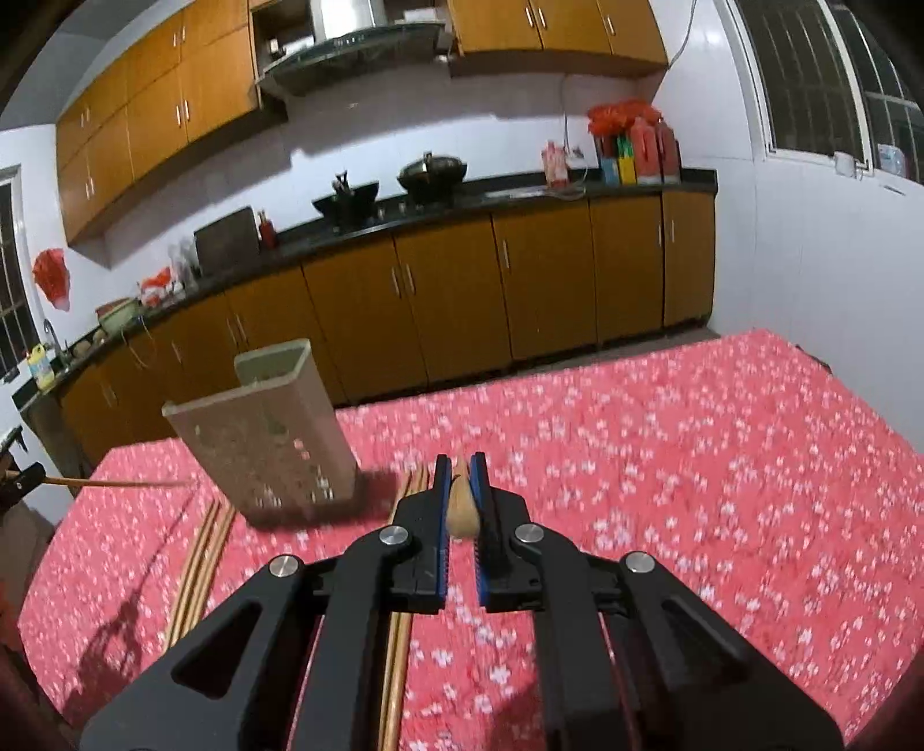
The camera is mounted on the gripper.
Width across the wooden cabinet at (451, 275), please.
364 mm.
